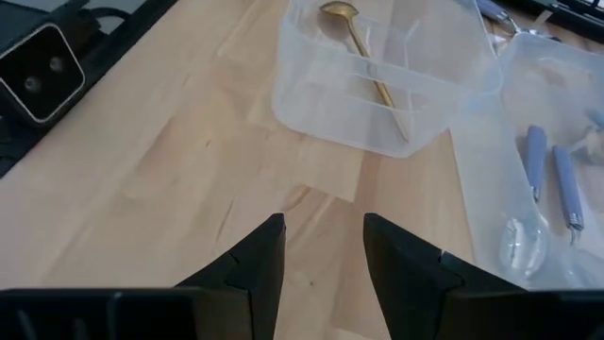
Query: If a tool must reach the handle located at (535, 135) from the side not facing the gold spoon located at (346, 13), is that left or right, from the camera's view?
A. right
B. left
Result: A
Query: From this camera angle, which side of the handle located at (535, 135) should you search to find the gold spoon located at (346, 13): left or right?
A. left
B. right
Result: A
